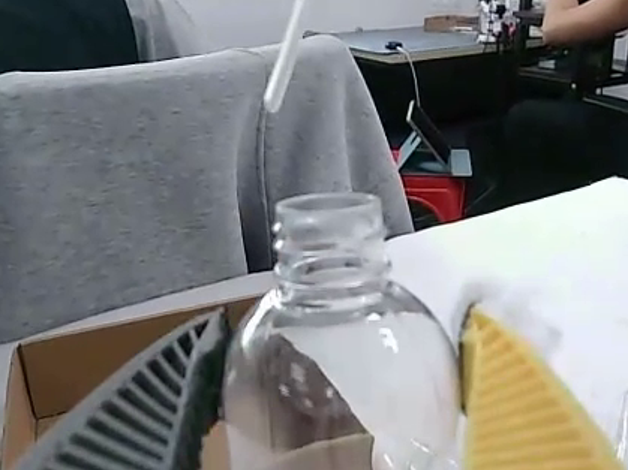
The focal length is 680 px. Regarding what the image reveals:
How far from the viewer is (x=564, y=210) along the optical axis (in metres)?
0.69

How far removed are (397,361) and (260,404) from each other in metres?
0.02

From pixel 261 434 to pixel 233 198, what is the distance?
19.76 inches

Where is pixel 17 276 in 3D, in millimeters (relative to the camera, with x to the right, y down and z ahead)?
(-238, 33, 545)

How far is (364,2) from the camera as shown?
287.7 cm

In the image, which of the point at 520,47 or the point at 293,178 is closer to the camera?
the point at 293,178

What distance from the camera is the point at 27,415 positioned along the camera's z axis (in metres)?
0.44

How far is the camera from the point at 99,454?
0.09 metres

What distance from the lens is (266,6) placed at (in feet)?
8.83

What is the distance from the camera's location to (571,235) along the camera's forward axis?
0.64 m

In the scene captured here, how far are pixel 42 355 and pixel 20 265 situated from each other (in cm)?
11.4

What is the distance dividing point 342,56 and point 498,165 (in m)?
1.33

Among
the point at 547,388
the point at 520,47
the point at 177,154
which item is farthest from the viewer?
the point at 520,47

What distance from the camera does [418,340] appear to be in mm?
117

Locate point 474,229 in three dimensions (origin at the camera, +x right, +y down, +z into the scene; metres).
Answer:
(0.158, -0.005, 0.670)

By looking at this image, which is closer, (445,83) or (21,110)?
(21,110)

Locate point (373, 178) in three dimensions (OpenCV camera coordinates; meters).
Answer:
(0.061, -0.058, 0.691)

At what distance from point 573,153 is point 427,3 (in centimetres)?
160.5

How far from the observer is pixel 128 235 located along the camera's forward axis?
575 mm

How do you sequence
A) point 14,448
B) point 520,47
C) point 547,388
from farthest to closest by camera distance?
1. point 520,47
2. point 14,448
3. point 547,388

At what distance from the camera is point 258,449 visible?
0.378ft

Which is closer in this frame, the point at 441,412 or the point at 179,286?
the point at 441,412

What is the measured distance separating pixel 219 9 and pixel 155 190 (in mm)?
2234
